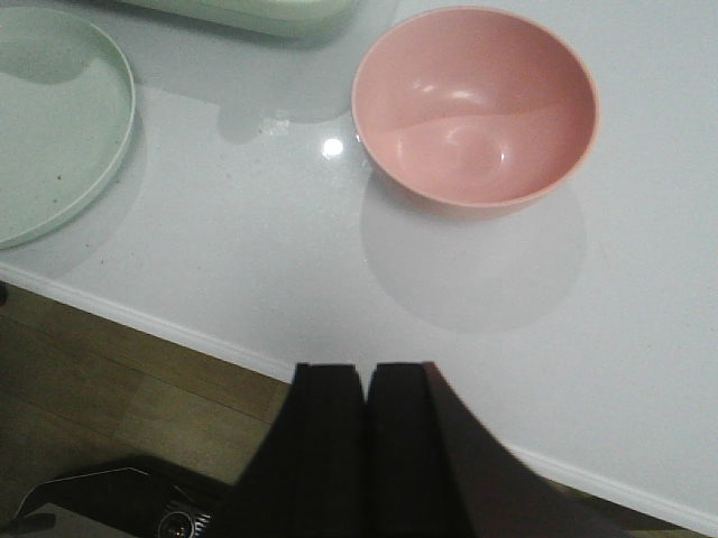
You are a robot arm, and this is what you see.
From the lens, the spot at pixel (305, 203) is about 35 cm away.
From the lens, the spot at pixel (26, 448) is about 103 cm away.
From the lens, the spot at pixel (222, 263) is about 33 cm away.
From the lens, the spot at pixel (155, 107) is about 38 cm away.
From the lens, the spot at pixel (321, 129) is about 37 cm away.
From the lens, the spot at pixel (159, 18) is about 41 cm away.
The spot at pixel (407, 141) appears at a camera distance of 34 cm.
